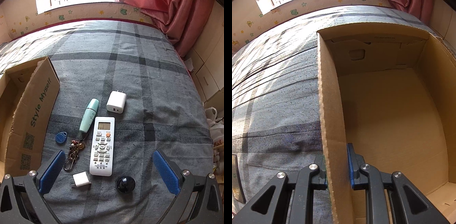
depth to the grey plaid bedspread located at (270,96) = 0.225 m
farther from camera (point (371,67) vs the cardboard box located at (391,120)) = point (371,67)
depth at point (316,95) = 0.209 m
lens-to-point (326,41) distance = 0.134 m
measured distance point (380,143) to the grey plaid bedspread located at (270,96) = 0.272 m
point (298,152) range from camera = 0.166 m
